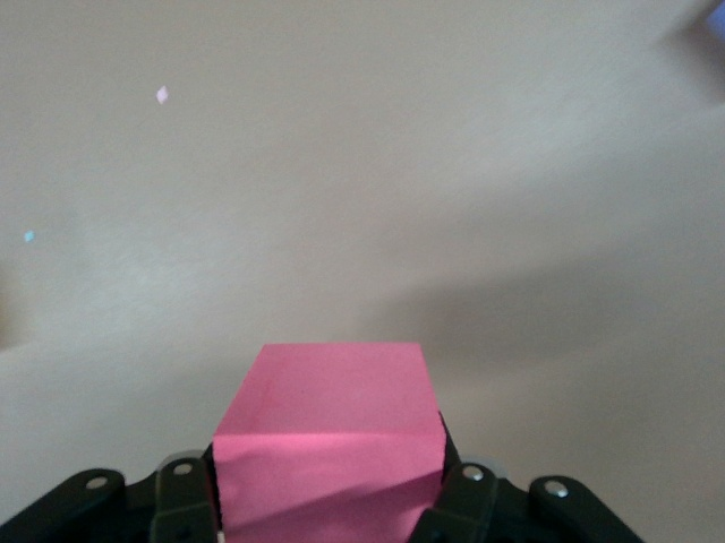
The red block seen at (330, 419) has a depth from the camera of 12 cm.
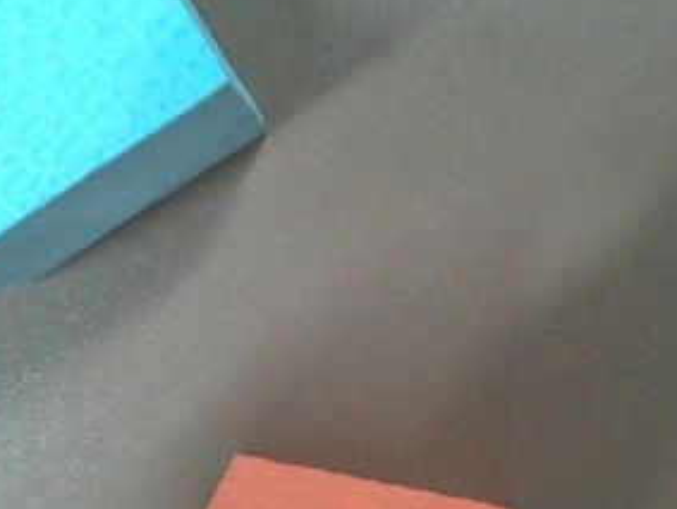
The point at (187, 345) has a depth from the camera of 19 cm.
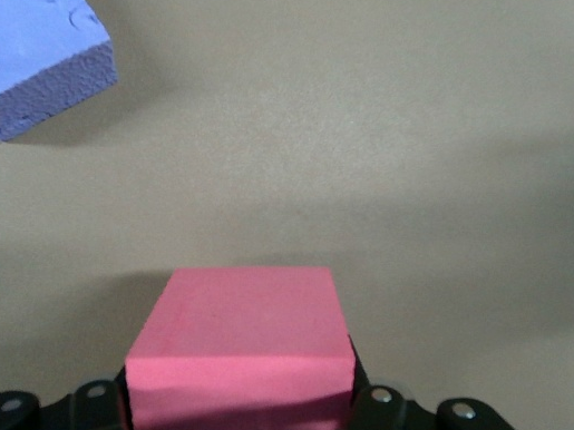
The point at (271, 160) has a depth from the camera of 24 cm.
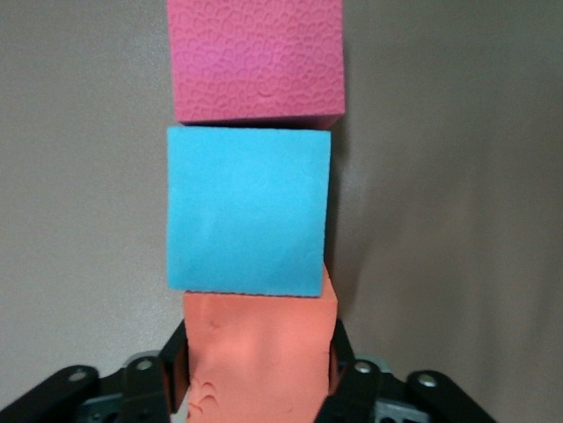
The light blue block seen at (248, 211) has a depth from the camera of 12 cm.
